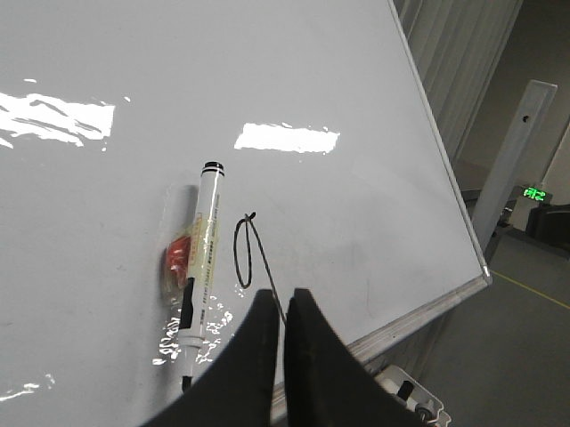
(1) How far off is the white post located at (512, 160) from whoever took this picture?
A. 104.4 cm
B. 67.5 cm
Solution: B. 67.5 cm
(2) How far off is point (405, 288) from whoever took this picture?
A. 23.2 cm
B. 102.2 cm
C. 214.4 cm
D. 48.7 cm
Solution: D. 48.7 cm
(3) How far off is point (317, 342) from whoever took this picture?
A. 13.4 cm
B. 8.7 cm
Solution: B. 8.7 cm
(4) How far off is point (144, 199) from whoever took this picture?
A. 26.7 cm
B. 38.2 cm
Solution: A. 26.7 cm
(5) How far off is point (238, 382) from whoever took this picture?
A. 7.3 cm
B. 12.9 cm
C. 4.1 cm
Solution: A. 7.3 cm
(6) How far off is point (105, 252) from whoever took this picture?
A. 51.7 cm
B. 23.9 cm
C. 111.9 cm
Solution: B. 23.9 cm
